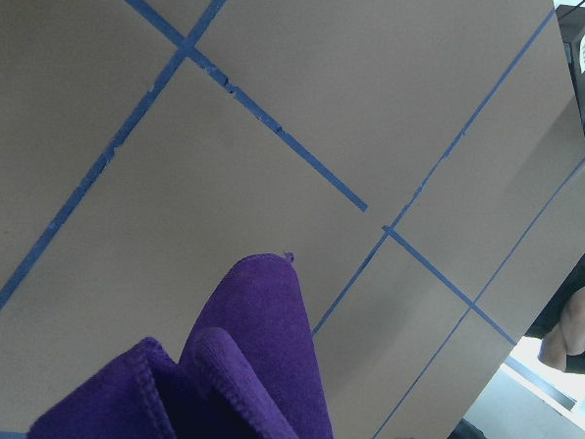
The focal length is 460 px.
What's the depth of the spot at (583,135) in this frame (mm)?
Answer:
Approximately 906 mm
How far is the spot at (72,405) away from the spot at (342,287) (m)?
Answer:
Approximately 0.523 m
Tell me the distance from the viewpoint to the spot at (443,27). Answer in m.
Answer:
Approximately 0.542 m
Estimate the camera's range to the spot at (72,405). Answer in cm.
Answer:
Approximately 15.4 cm
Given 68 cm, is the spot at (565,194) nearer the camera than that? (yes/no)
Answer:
No
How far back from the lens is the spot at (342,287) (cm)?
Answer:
Approximately 65.5 cm
